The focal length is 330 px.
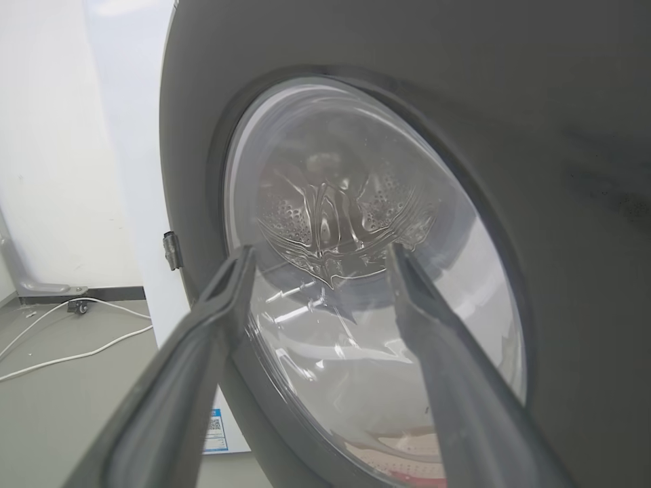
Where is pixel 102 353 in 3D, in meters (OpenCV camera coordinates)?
(-0.607, 0.298, 0.899)

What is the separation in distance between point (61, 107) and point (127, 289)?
57.8cm

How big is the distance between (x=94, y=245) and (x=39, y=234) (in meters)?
0.164

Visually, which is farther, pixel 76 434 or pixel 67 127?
pixel 67 127

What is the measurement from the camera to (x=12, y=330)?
38.76 inches

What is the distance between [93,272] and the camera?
3.534 ft

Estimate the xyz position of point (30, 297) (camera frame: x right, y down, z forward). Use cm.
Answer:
(-96.8, 17.7, 106.7)

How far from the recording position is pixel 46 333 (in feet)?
3.185

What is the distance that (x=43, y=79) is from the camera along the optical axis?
0.841 m

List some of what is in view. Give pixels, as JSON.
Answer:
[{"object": "door", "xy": [573, 271]}]

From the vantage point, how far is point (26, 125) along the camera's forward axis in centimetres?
88.2

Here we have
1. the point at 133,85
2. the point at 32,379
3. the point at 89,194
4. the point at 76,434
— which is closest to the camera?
the point at 133,85

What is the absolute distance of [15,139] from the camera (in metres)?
0.895

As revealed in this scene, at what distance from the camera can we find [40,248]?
3.374 ft

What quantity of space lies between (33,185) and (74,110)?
0.883 feet

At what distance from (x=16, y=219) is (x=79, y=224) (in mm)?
187

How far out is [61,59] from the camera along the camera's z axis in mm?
826

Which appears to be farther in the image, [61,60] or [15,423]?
[61,60]
